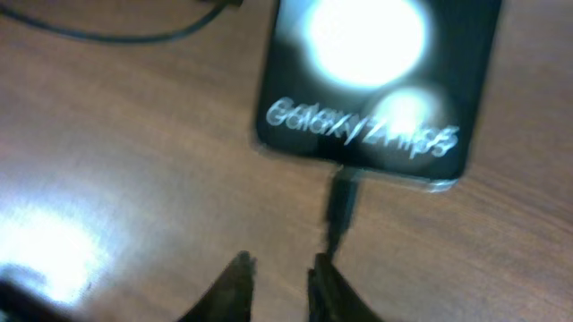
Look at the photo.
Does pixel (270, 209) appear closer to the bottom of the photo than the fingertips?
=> No.
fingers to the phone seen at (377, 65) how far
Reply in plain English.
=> Close to 7.1 cm.
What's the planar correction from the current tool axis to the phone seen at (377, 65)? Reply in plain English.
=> You'd move 3.0 cm to the right and 6.0 cm up.
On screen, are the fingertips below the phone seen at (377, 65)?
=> Yes.
